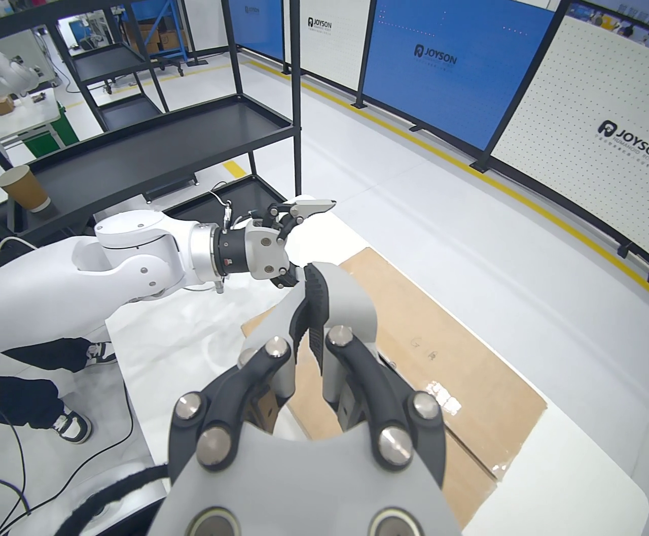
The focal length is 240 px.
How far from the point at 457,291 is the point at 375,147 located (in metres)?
1.48

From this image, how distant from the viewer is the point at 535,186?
181.0 centimetres

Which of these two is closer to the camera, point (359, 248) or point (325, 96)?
point (359, 248)

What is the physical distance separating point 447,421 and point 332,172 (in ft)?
6.22

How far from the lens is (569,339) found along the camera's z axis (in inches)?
46.46

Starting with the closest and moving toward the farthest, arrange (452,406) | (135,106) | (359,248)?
(452,406) < (359,248) < (135,106)

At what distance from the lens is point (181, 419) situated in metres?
0.07

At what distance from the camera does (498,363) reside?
29.8 centimetres

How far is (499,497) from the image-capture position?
337 millimetres

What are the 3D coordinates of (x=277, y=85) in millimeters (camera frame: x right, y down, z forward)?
(-535, -2250, 2874)

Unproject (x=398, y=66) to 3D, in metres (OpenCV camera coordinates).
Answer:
(0.722, -1.895, 2.159)

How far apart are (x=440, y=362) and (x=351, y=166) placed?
1917mm

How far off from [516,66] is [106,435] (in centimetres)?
302.9

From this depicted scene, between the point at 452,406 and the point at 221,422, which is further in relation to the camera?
the point at 452,406

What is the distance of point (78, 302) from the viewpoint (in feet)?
0.73

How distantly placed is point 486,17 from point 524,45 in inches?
13.42

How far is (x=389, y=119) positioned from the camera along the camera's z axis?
2.50 meters

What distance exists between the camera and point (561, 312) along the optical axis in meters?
1.26

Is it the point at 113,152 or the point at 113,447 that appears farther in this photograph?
the point at 113,447

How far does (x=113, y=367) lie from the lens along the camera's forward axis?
1.02 meters

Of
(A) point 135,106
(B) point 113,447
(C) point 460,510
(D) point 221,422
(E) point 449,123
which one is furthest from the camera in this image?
(E) point 449,123

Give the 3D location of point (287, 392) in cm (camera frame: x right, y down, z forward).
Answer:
(-1.2, 4.5, 8.8)

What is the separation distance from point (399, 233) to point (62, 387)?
5.977 feet
